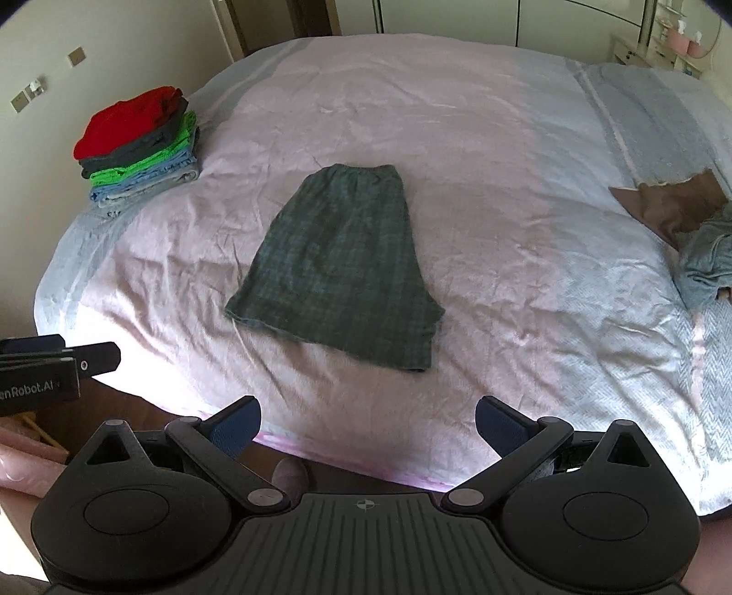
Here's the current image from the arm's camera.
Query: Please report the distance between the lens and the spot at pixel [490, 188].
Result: 22 in.
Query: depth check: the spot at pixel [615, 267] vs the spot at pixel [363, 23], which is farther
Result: The spot at pixel [363, 23].
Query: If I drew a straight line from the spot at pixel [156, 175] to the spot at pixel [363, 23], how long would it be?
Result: 74 in.
